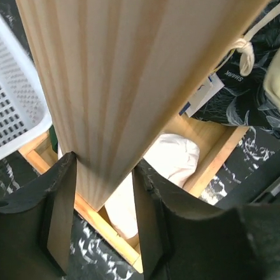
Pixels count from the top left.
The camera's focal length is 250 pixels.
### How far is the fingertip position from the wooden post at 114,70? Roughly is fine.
roughly 4 in

